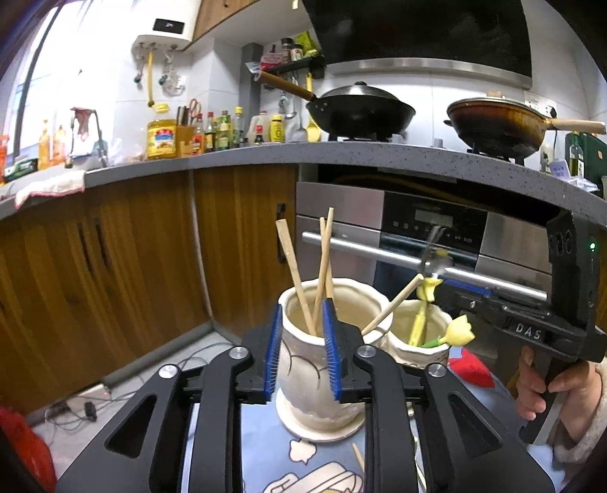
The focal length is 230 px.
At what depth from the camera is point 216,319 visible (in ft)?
3.141

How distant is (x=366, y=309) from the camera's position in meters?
0.184

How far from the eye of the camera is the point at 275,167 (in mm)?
524

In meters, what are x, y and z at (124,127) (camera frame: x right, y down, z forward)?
(-0.927, -0.637, 0.815)

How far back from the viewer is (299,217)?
1.726 feet

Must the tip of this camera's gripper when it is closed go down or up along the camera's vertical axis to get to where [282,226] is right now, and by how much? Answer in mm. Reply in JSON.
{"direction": "up", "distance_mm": 54}

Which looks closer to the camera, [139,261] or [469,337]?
[469,337]

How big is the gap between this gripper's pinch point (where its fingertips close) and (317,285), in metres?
0.065

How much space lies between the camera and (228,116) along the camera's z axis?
3.337 ft

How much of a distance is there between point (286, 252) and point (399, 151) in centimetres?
27.6

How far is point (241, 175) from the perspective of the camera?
1.958 ft

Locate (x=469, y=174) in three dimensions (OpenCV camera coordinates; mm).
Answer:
(251, -116, 275)

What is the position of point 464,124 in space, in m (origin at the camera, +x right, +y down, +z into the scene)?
(0.410, -0.323, 0.426)

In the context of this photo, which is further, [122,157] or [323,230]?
[122,157]

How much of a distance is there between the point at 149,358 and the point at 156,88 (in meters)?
1.371

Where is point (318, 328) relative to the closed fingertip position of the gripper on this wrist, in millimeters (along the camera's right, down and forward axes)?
(12, 28, 50)

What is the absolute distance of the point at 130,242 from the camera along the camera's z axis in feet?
2.003

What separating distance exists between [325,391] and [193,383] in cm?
10.3

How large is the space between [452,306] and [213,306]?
94.3 cm

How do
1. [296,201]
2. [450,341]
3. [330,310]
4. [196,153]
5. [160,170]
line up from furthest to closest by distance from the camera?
[196,153] → [160,170] → [296,201] → [450,341] → [330,310]

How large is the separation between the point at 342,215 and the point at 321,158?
4.71 inches

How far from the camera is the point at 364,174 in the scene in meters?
0.498

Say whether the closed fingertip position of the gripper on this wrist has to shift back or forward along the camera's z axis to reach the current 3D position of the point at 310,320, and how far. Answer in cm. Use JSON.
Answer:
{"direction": "forward", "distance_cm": 5.2}

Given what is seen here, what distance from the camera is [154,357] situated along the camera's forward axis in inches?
29.59

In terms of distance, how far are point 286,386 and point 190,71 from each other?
1.607 meters

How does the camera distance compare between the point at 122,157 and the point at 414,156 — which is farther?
the point at 122,157

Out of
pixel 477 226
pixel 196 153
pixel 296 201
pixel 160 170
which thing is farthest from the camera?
pixel 196 153
